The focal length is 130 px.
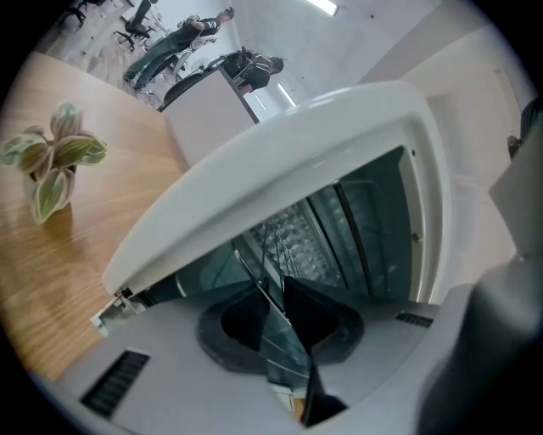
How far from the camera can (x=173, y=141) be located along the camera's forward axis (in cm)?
28.7

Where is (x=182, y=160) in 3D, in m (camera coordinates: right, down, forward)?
(-0.259, -0.159, 0.303)

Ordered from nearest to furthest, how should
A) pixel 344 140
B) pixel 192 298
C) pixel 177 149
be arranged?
pixel 344 140, pixel 192 298, pixel 177 149

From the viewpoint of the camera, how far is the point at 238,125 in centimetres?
30.3

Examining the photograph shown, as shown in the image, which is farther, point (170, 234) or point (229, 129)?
point (229, 129)

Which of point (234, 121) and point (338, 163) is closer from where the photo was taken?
point (338, 163)

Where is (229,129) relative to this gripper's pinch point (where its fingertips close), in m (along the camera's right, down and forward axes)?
(-0.130, -0.292, 0.194)

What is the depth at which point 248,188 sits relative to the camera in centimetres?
3.4

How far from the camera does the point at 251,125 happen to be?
304 millimetres

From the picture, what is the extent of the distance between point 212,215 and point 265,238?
26.4 cm

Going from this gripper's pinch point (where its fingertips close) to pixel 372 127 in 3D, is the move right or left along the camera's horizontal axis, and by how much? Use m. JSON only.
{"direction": "right", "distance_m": 0.025}

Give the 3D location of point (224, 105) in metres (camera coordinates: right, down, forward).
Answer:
(-0.142, -0.318, 0.288)

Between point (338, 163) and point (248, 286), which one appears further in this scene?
point (248, 286)

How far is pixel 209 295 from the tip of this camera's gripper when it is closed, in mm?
65

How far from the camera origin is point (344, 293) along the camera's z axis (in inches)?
2.55

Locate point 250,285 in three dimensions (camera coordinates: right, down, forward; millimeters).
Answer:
(-16, 48, 81)

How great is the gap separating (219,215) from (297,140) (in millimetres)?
36

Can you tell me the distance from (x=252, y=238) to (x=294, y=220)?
10.7cm

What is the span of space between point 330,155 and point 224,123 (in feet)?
1.265

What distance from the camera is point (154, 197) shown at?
170 mm

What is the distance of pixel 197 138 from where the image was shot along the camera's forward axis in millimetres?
306

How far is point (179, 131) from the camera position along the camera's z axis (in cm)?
29.8

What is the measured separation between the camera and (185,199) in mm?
34

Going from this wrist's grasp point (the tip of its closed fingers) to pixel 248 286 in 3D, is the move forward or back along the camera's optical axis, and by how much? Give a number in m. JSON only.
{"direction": "back", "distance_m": 0.032}

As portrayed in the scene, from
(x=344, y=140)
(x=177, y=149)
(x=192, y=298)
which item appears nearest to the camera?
(x=344, y=140)

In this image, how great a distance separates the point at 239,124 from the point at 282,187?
1.218 ft

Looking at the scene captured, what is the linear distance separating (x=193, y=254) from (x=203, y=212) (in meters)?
0.036
